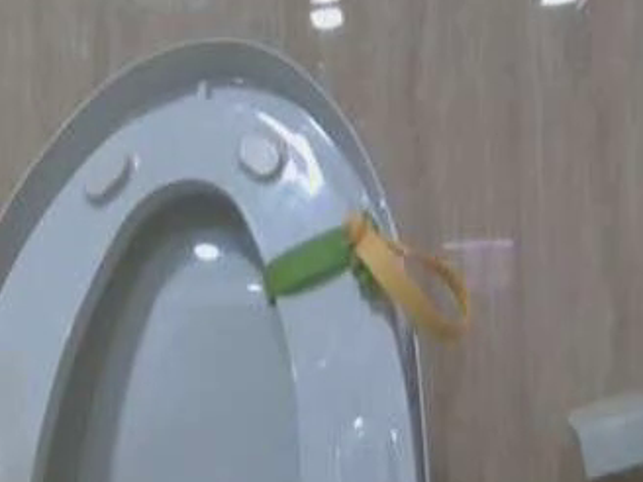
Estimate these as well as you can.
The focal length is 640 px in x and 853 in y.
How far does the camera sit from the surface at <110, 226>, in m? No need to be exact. 0.53 metres
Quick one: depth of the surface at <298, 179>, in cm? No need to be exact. 50 centimetres
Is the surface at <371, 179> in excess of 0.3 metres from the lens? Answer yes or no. Yes
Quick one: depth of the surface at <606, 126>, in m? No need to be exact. 0.71 metres
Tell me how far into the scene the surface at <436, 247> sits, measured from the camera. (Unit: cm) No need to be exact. 74 centimetres
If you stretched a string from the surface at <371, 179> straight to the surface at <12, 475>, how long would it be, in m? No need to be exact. 0.31 metres
